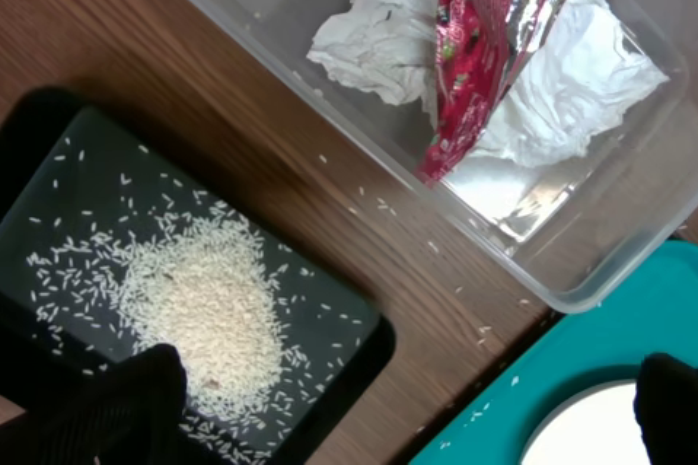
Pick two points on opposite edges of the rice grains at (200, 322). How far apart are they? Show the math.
Physical span ≈ 14.1 cm
Edge pixels: (181, 234), (222, 419)
Span in pixels = √((222 − 181)² + (419 − 234)²) = 189 px
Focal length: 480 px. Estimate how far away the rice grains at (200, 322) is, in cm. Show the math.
Depth = focal length × physical span / span in pixels = 480 × 14.1 / 189 = 35.8 cm
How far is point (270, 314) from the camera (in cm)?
33.8
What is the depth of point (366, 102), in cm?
31.5
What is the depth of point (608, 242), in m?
0.352
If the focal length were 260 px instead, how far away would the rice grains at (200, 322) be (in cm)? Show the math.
Depth = focal length × physical span / span in pixels = 260 × 14.1 / 189 = 19.4 cm
